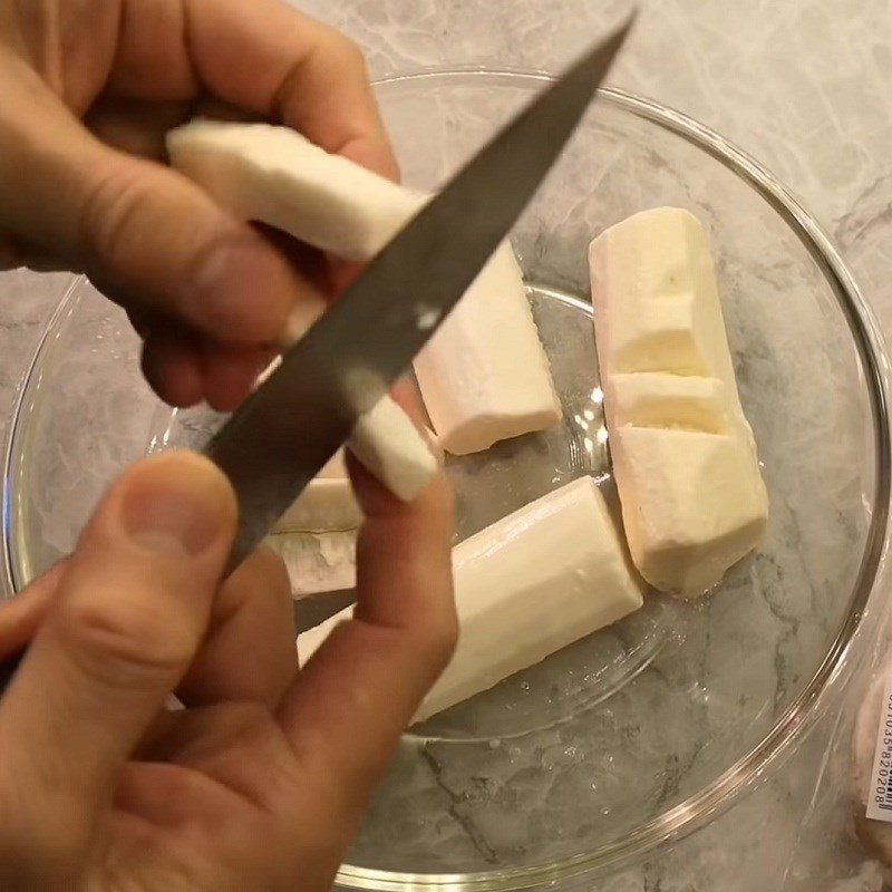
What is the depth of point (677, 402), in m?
0.28
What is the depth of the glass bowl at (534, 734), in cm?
29.5
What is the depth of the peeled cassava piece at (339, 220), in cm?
20.7
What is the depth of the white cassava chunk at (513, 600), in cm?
27.5
